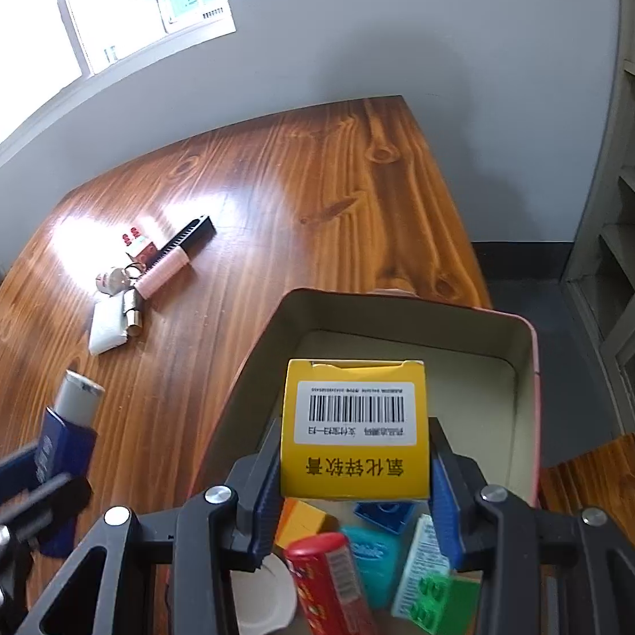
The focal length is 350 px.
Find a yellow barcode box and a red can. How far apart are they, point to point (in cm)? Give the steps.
Yellow barcode box: pixel (353, 417), depth ≈ 10.1 cm
Red can: pixel (321, 565), depth ≈ 13.3 cm
Gap in the image plane ≈ 7.9 cm
Depth gap = 13.3 - 10.1 = 3.2 cm
Total distance = √(gap in the image plane² + depth gap²) = √(7.9² + 3.2²) = 8.5 cm
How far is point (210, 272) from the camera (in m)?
0.36
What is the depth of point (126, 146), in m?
0.72
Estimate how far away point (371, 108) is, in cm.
59.2
